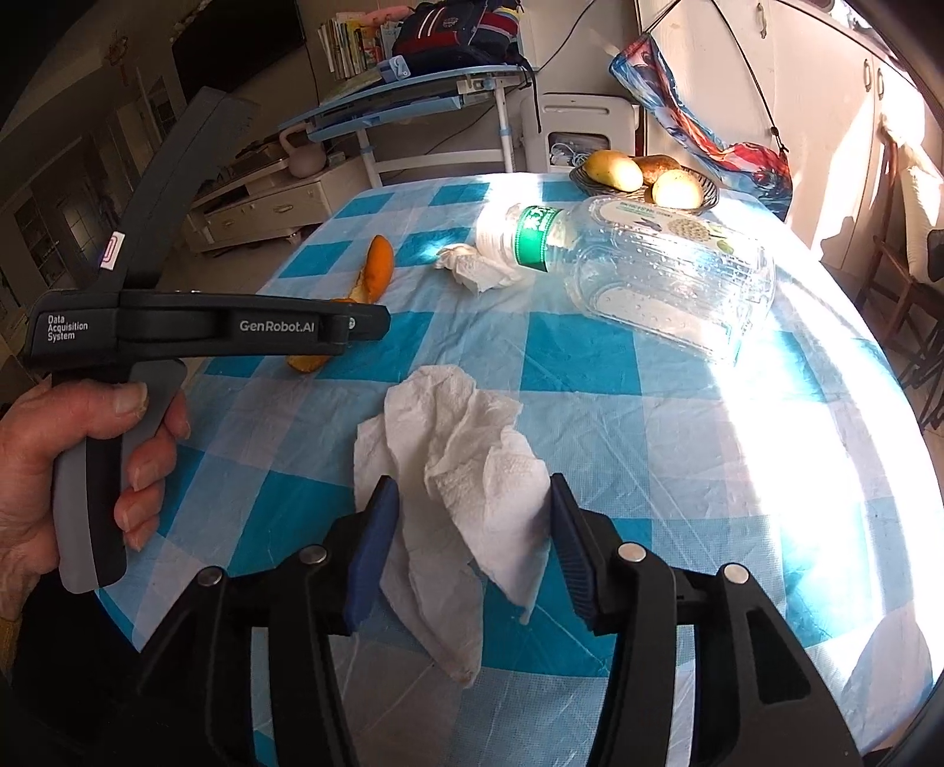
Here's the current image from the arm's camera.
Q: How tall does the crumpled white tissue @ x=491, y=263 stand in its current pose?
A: The crumpled white tissue @ x=491, y=263 stands 42 mm high.
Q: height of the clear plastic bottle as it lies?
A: In this pose, the height of the clear plastic bottle is 56 mm.
